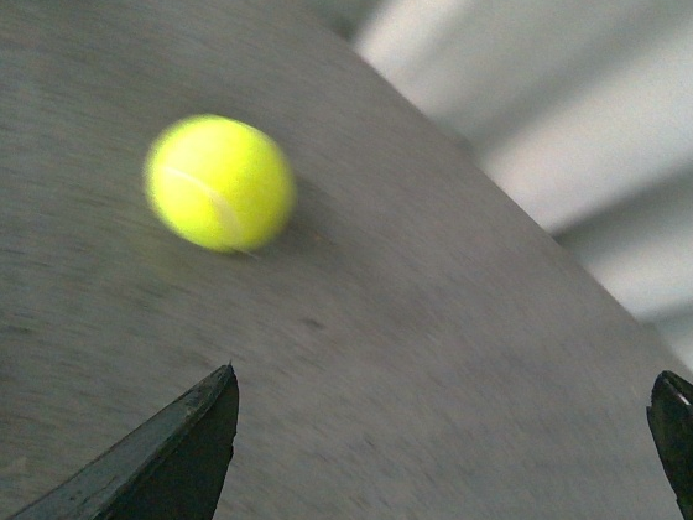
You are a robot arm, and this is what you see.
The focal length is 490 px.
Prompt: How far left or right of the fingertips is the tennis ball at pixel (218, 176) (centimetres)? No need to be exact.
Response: 10 centimetres to the left.

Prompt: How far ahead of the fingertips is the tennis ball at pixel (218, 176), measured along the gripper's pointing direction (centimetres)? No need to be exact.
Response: Roughly 16 centimetres.

